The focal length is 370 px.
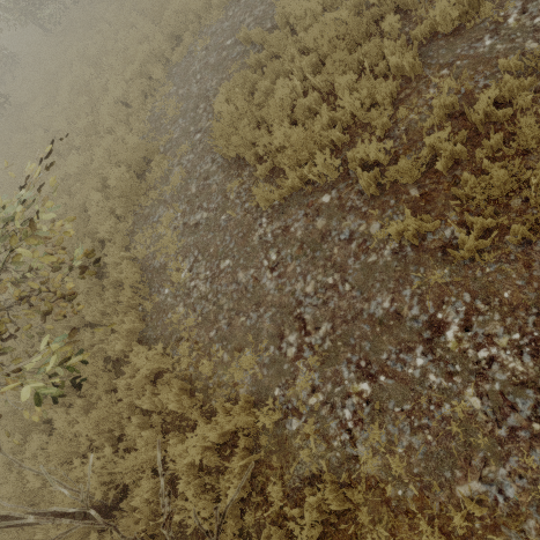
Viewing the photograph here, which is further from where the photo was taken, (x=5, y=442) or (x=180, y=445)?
(x=5, y=442)

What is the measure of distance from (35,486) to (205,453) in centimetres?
381

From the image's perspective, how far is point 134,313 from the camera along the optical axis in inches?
291

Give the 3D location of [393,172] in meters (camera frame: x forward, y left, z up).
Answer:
(5.04, -1.78, 1.40)

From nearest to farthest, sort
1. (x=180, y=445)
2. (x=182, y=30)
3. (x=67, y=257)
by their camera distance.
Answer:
(x=180, y=445) → (x=67, y=257) → (x=182, y=30)

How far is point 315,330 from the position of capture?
5262mm

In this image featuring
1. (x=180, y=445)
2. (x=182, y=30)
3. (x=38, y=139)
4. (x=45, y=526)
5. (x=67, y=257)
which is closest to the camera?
(x=180, y=445)

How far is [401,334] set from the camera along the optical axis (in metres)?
4.51

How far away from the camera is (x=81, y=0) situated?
67.6 ft

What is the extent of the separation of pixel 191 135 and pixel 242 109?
2.24 meters

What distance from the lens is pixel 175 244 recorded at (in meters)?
7.95

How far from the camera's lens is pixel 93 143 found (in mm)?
11694

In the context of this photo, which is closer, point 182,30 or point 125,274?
point 125,274

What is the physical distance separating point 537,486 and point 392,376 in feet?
5.30

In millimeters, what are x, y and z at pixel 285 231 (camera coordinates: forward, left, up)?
(6273, -281, 672)

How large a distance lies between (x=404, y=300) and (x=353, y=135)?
10.3 feet

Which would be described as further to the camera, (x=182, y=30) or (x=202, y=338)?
(x=182, y=30)

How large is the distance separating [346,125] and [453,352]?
4.20 m

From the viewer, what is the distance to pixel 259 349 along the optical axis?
5.71m

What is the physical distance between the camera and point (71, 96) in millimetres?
14555

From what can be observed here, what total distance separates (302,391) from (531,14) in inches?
256

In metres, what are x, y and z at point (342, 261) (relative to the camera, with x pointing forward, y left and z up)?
(5.38, -1.09, 0.14)

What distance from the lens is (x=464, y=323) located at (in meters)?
4.13
